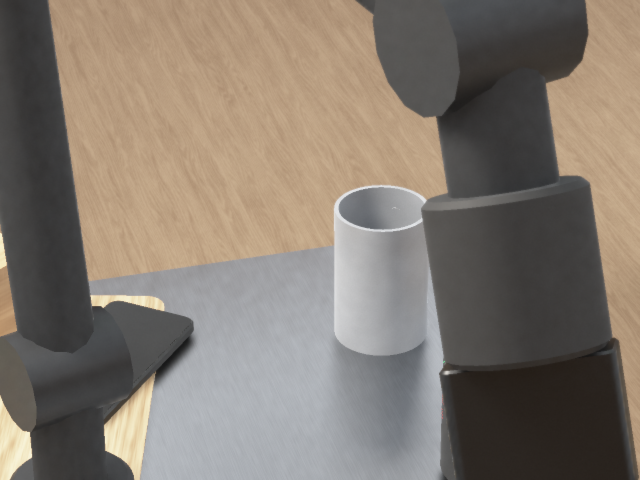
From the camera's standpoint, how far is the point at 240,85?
12.512ft

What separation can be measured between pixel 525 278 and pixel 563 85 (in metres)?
2.95

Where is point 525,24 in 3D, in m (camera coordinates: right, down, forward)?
(0.085, -0.089, 0.894)

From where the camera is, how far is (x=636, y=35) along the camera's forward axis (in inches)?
157.02

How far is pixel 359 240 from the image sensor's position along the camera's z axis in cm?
155.3

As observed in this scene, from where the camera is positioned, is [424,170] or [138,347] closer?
[138,347]

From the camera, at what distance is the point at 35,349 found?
1.33 m

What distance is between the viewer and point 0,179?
1293 millimetres

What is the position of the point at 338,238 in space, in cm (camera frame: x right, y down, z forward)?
(1.3, -0.1, 157.1)

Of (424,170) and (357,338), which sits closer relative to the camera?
(357,338)

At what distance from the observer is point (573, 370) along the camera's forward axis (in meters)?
0.91

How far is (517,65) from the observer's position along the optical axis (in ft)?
2.95

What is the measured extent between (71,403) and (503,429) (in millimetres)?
477

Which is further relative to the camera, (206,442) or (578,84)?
(578,84)

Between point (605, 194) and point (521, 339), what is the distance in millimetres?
2593

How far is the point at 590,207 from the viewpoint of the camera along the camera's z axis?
0.91m

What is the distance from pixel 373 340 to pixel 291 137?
206.4 cm

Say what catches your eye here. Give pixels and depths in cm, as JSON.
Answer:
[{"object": "mug", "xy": [380, 270], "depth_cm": 156.0}]
